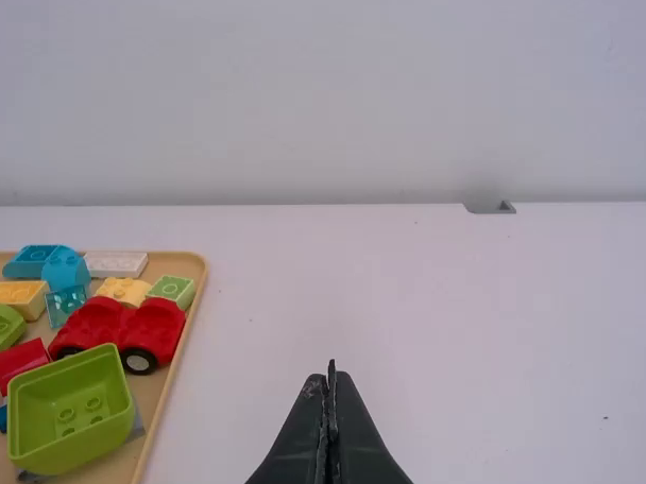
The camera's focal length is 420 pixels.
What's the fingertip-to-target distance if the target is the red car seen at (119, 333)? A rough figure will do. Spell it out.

twenty-eight centimetres

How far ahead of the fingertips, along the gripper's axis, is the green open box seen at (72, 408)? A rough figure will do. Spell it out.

thirteen centimetres

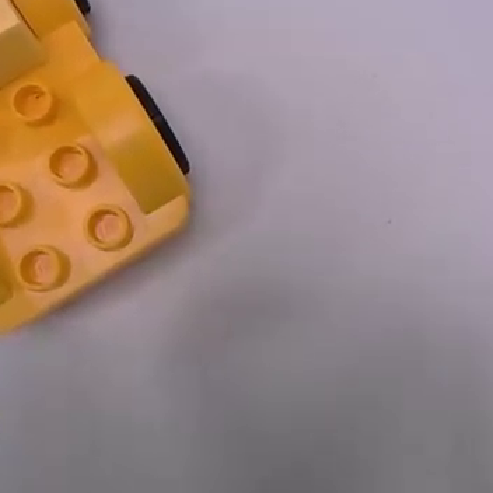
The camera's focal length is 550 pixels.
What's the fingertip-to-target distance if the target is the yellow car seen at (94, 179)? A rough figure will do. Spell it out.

five centimetres

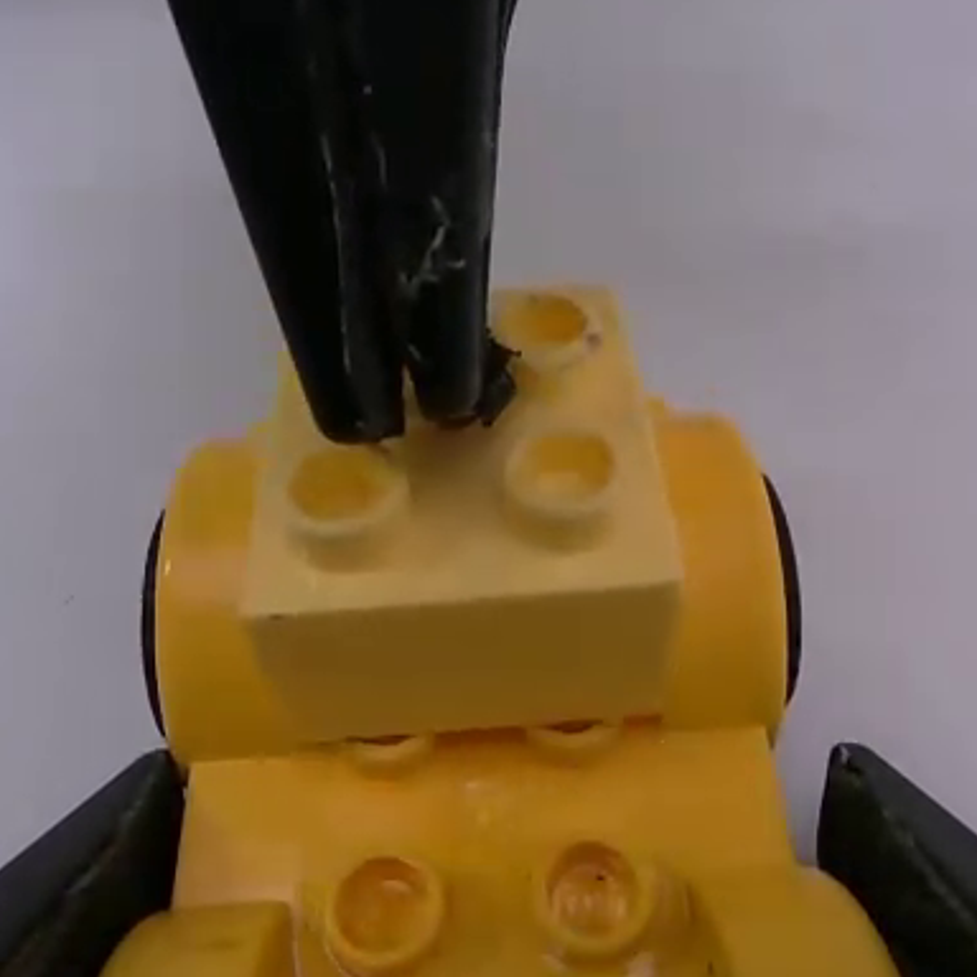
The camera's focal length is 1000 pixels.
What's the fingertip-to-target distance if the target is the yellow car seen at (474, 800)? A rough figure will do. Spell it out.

one centimetre

